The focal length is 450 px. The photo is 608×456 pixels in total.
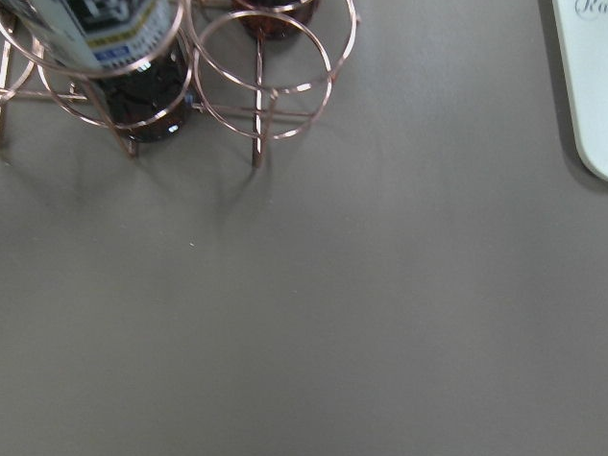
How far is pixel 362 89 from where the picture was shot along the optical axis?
14.28 inches

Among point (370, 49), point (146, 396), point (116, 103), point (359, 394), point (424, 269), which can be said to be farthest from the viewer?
point (370, 49)

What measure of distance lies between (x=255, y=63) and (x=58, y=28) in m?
0.188

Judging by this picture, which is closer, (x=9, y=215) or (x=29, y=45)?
(x=9, y=215)

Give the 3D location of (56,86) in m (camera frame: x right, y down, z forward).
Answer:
(-0.177, -0.101, 0.319)

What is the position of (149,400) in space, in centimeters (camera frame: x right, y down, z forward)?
(-10.1, 11.3, 29.1)

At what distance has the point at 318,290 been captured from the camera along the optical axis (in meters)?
0.325

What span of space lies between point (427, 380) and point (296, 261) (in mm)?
130

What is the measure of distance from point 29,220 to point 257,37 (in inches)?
8.38

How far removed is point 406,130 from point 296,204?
112 mm

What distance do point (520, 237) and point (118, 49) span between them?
31.7cm

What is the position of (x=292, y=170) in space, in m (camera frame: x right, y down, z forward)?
(-0.009, -0.044, 0.339)

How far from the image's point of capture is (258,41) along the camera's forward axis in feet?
1.155

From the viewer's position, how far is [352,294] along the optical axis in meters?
0.329

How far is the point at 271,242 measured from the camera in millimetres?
325

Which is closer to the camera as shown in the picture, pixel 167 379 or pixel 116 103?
pixel 116 103

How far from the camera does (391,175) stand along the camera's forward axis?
1.156 feet

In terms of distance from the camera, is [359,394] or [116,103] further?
[359,394]

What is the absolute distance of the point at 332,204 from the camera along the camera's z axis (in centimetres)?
33.9

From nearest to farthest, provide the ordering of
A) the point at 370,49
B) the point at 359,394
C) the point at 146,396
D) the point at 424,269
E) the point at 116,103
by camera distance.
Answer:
the point at 116,103
the point at 146,396
the point at 359,394
the point at 424,269
the point at 370,49

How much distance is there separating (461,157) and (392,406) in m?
0.202

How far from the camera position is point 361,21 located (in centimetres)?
37.5

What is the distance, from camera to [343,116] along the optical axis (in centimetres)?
35.5
